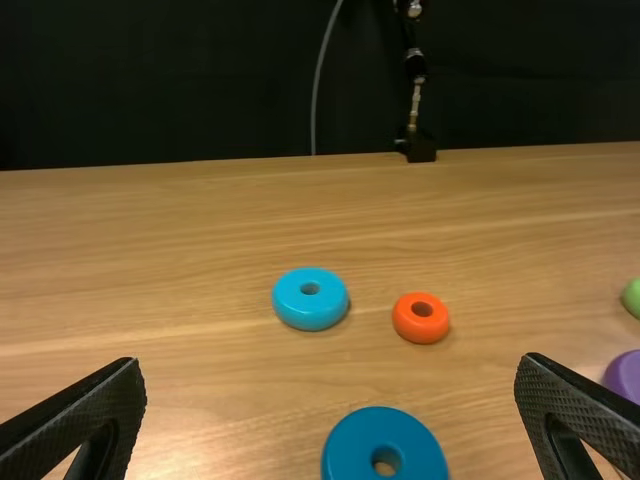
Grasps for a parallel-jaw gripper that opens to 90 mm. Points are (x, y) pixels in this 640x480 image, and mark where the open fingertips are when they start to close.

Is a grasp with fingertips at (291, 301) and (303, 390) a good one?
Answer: No

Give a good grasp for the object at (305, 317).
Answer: [[260, 304], [359, 304]]

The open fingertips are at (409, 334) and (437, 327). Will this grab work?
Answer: No

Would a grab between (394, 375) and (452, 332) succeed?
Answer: No

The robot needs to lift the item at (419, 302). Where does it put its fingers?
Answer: [[378, 314], [461, 335]]

